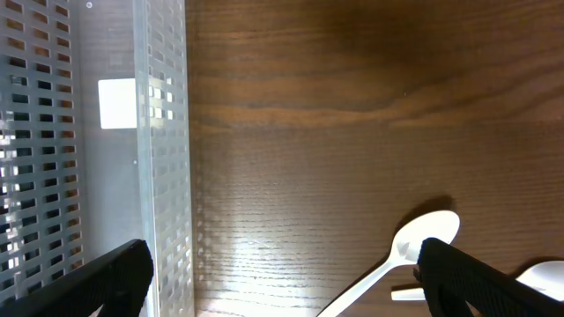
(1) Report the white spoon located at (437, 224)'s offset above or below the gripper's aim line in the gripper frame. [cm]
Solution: 8.1 centimetres down
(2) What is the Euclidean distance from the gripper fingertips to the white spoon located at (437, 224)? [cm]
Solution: Roughly 19.9 centimetres
